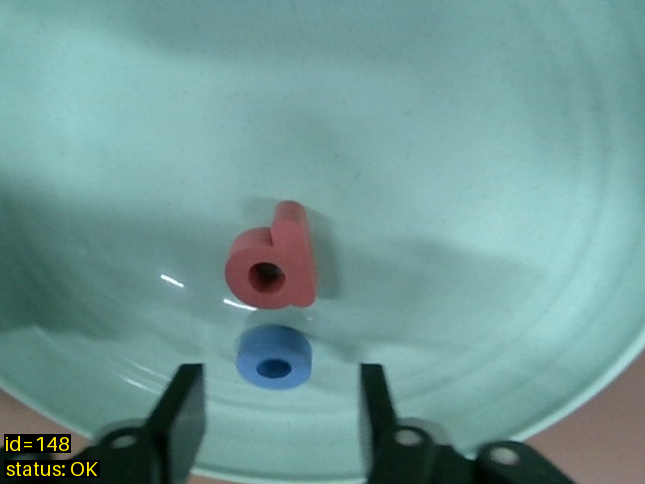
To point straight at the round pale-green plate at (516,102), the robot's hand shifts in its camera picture up.
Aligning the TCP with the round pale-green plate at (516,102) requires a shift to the right.
